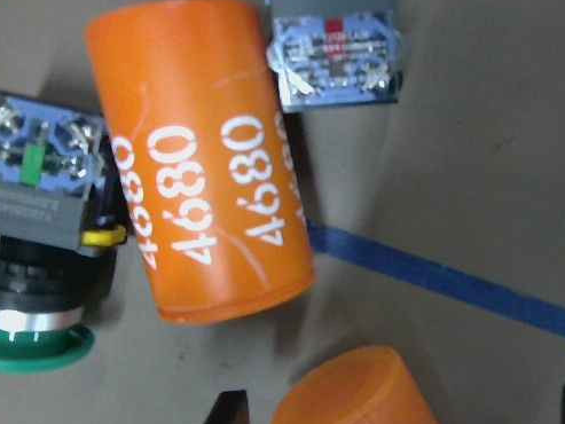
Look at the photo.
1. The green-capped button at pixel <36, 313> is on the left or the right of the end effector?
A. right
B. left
B.
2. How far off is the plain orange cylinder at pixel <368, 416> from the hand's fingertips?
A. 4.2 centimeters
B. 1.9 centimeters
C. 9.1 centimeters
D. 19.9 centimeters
B.
